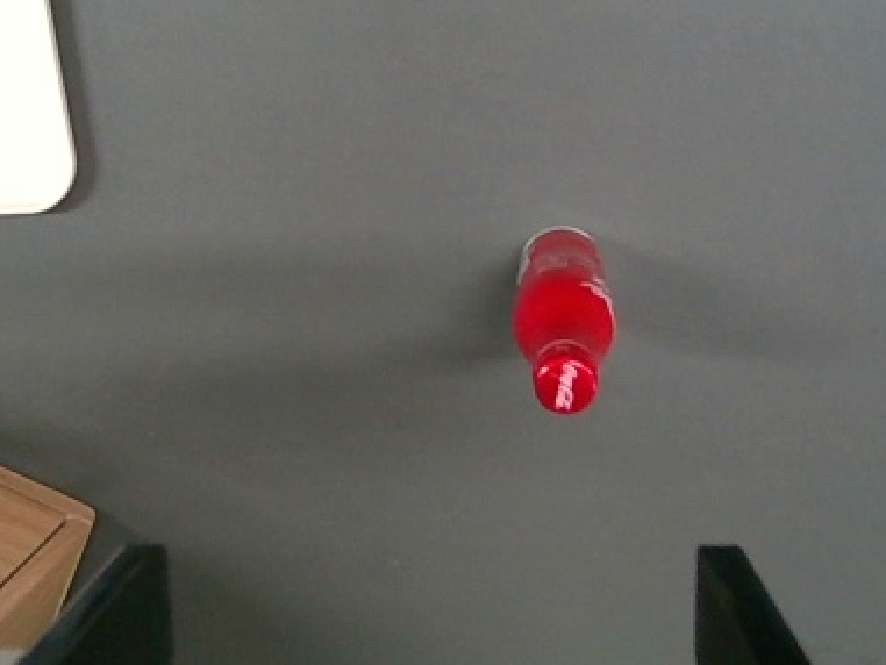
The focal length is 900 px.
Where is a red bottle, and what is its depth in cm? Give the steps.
Pixel: (563, 308)
Edges: (515, 320), (615, 320)
Span in pixels = 615 - 515 = 100 px
True span ≈ 4.9 cm
Depth = focal length × true span / span in pixels = 900 × 4.9 / 100 = 44.1 cm
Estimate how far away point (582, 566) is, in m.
0.62
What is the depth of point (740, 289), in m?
0.56
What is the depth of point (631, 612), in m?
0.63
